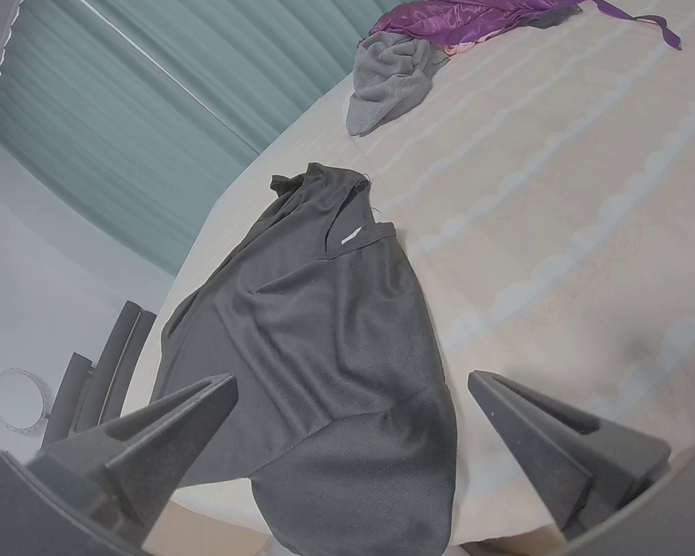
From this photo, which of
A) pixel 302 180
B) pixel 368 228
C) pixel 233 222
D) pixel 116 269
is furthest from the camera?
pixel 116 269

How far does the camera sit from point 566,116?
0.15 meters

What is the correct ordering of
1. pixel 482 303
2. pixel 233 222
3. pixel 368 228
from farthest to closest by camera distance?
pixel 233 222 > pixel 368 228 > pixel 482 303

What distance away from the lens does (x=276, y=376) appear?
0.756ft

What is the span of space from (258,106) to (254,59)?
0.990 feet

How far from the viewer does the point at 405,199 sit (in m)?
0.24

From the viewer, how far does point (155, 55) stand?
37.85 inches

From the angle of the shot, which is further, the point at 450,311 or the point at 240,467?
the point at 240,467

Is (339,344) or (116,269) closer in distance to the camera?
(339,344)

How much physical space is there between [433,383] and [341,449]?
73 millimetres

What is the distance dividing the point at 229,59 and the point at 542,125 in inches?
68.12

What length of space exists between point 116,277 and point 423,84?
2673 millimetres

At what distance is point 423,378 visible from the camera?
5.60 inches

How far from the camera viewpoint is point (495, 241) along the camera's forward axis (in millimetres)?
160

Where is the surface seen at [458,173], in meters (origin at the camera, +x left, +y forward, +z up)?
(-0.104, 0.213, 0.096)

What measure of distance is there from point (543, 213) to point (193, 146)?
200.4cm

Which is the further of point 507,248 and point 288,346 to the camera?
point 288,346

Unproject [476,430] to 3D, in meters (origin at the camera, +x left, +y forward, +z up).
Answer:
(-0.067, 0.114, -0.081)

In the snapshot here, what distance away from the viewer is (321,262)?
248 mm

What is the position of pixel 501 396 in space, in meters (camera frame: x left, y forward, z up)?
(-0.051, 0.074, -0.041)

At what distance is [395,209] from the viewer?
0.25 meters

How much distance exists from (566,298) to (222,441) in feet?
1.08

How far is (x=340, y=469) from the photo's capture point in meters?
0.14
